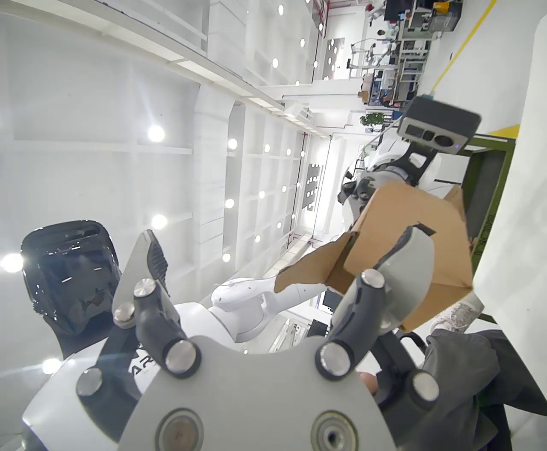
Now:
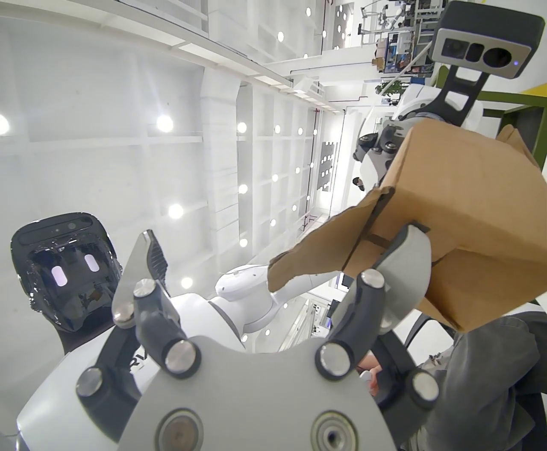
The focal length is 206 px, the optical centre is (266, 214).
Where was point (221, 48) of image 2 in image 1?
[218, 68]
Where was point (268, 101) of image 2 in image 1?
[260, 121]
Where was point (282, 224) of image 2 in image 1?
[266, 241]
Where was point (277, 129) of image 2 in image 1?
[267, 148]
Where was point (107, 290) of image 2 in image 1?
[109, 295]
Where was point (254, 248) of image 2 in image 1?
[236, 263]
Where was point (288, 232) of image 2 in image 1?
[272, 248]
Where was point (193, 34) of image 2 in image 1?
[192, 52]
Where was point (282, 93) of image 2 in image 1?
[273, 115]
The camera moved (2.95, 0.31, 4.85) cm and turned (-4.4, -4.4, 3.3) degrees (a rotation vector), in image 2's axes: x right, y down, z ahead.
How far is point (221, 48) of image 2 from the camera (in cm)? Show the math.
Match in image 1: (218, 68)
Lens distortion: too large to triangulate
Depth ≈ 351.9 cm
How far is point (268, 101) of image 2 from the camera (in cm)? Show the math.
Match in image 1: (260, 121)
Lens distortion: small
Without the rotation = (260, 121) rotated by (4.4, 4.4, -3.3) degrees = (270, 101)
Disparity in x = 270 − 268 = 2 px, too small to triangulate
Depth ≈ 486.4 cm
